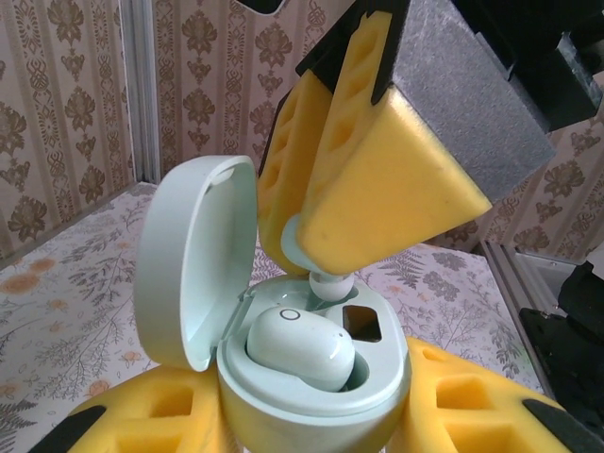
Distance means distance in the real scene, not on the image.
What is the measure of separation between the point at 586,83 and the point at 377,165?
2.71 inches

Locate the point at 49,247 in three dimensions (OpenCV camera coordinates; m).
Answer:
(-0.376, 0.030, 0.535)

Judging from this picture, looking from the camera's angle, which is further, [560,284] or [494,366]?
[560,284]

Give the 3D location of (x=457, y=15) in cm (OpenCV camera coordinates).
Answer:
(3.3, -4.7, 8.0)

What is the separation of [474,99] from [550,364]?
0.515 meters

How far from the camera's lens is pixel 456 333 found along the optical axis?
0.500 meters

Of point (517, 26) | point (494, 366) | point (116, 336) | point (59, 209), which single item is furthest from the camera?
point (59, 209)

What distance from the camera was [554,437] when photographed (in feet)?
0.173

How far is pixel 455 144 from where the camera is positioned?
0.248 feet

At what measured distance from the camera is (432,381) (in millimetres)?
67

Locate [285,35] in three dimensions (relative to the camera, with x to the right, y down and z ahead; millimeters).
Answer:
(-35, -337, 642)

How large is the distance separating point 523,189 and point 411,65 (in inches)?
28.45

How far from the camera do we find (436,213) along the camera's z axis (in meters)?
0.078

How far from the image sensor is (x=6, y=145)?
49.4 centimetres

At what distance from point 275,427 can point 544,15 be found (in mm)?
112

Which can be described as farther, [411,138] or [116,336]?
[116,336]

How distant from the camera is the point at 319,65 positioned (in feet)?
0.387

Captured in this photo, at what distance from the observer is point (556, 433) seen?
0.053 m

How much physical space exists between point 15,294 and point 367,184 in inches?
20.89

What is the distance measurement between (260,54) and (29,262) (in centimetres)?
49.7

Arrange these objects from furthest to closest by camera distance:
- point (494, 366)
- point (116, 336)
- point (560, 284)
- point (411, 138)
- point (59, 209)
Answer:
point (560, 284) > point (59, 209) > point (494, 366) > point (116, 336) > point (411, 138)

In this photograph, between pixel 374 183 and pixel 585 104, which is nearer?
pixel 374 183

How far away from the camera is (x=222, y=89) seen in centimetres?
70.8
